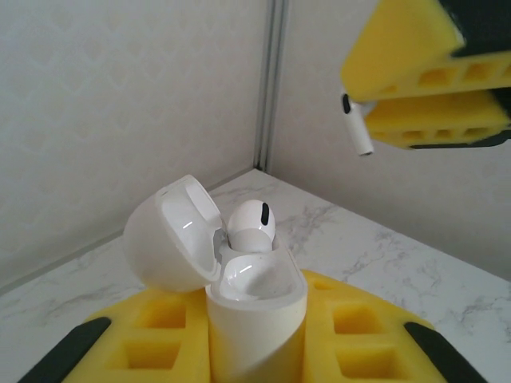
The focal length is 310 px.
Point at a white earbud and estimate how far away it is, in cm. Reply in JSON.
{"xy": [251, 227], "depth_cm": 9.0}
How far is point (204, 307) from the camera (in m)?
0.065
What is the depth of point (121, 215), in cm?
56.9
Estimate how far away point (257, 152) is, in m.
0.835
